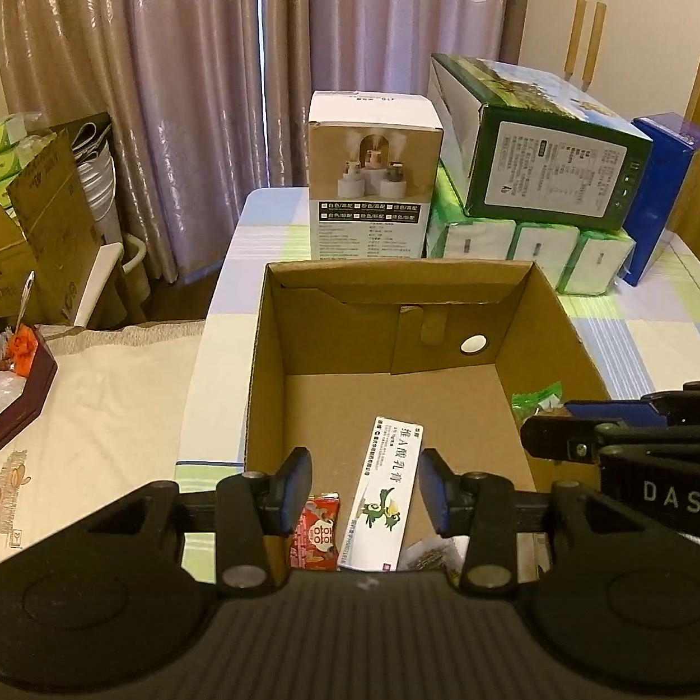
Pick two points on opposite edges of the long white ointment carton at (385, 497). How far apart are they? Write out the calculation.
Actual size ≈ 3.9 cm
Endpoints: (358, 491), (410, 504)
Size in the image = √((410 − 358)² + (504 − 491)²) = 54 px
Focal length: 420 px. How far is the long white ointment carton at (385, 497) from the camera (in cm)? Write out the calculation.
Distance from the camera = focal length × actual size ÷ size in the image = 420 × 3.9 ÷ 54 = 30.3 cm
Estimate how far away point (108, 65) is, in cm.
90.7
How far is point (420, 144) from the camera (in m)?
0.377
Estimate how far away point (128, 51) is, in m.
0.899
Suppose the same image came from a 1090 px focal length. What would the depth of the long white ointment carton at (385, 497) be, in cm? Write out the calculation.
Distance from the camera = focal length × actual size ÷ size in the image = 1090 × 3.9 ÷ 54 = 78.7 cm
